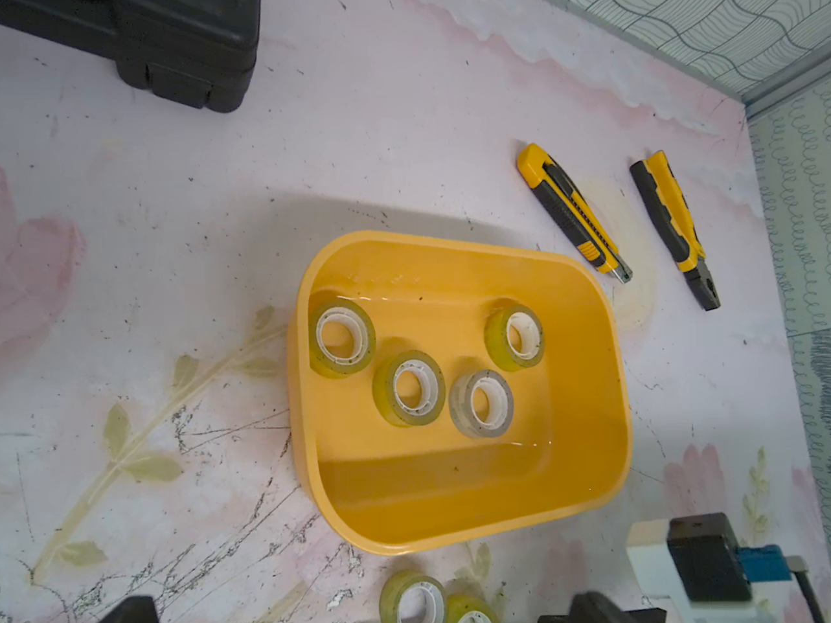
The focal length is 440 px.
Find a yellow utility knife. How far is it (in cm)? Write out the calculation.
Location: (554, 190)
Opposite edges: (524, 149), (624, 282)
Size in pixels = √((624 − 524)² + (282 − 149)²) = 166 px
Actual size ≈ 15.2 cm
Distance from the camera = focal length × actual size / size in pixels = 440 × 15.2 / 166 = 40.3 cm
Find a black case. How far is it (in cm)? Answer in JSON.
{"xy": [179, 44], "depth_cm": 22.9}
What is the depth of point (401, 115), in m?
0.350
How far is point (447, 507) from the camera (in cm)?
29.8
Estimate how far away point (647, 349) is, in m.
0.439
